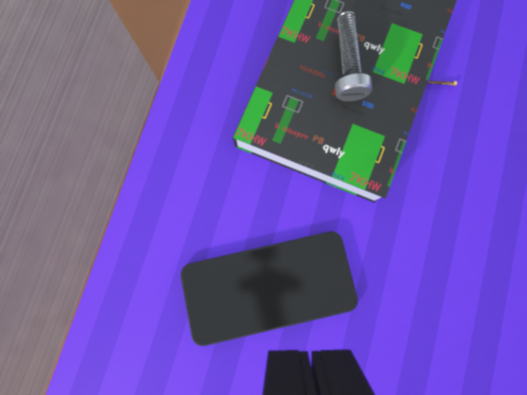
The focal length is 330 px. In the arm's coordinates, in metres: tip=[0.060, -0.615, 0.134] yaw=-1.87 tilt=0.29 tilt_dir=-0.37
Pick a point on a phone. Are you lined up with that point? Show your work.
Phone: at (268, 288)
Going straight down, the gripper lands at: (277, 290)
Gap right in the picture ≈ -0.008 m
Gap up in the picture ≈ 0.002 m
Picture right, in the arm's axes = (cos(yaw), sin(yaw)) = (cos(-1.87), sin(-1.87)) = (-0.295, -0.956)
Picture up, in the arm's axes = (-sin(yaw), cos(yaw)) = (0.956, -0.295)
Move = gap right × picture right + gap up × picture up = -0.008 × (-0.295, -0.956) + 0.002 × (0.956, -0.295) = (0.004, 0.007) m
Goal = tip + move = (0.060, -0.615) + (0.004, 0.007) = (0.064, -0.608) m
Distance to move = √(0.004² + 0.007²) = 0.008 m
Lined up (within 0.02 m)? 0.008 < 0.02, so yes
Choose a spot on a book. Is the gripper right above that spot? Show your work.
Book: at (329, 126)
Going straight down, the gripper lands at: (277, 290)
Gap right in the picture ≈ 0.048 m
Gap up in the picture ≈ 0.143 m
Picture right, in the arm's axes = (cos(yaw), sin(yaw)) = (cos(-1.87), sin(-1.87)) = (-0.295, -0.956)
Picture up, in the arm's axes = (-sin(yaw), cos(yaw)) = (0.956, -0.295)
Move = gap right × picture right + gap up × picture up = 0.048 × (-0.295, -0.956) + 0.143 × (0.956, -0.295) = (0.123, -0.088) m
Goal = tip + move = (0.060, -0.615) + (0.123, -0.088) = (0.183, -0.703) m
Distance to move = √(0.123² + (-0.088)²) = 0.151 m
Lined up (within 0.02 m)? 0.151 ≥ 0.02, so no
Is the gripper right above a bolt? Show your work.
Bolt: at (352, 78)
Going straight down, the gripper lands at: (277, 290)
Gap right in the picture ≈ 0.063 m
Gap up in the picture ≈ 0.172 m
Picture right, in the arm's axes = (cos(yaw), sin(yaw)) = (cos(-1.87), sin(-1.87)) = (-0.295, -0.956)
Picture up, in the arm's axes = (-sin(yaw), cos(yaw)) = (0.956, -0.295)
Move = gap right × picture right + gap up × picture up = 0.063 × (-0.295, -0.956) + 0.172 × (0.956, -0.295) = (0.146, -0.111) m
Goal = tip + move = (0.060, -0.615) + (0.146, -0.111) = (0.206, -0.726) m
Distance to move = √(0.146² + (-0.111)²) = 0.183 m
Lined up (within 0.02 m)? 0.183 ≥ 0.02, so no
